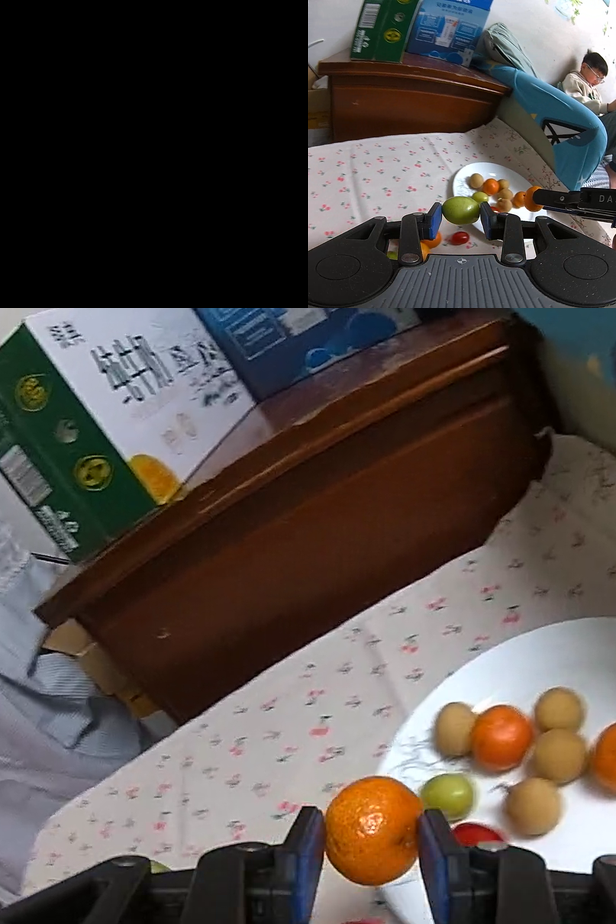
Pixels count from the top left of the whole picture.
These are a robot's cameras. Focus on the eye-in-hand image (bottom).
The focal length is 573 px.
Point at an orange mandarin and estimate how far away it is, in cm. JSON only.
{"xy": [374, 829], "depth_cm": 14.4}
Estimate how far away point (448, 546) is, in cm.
45.9
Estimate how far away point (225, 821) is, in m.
0.38
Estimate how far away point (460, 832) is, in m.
0.26
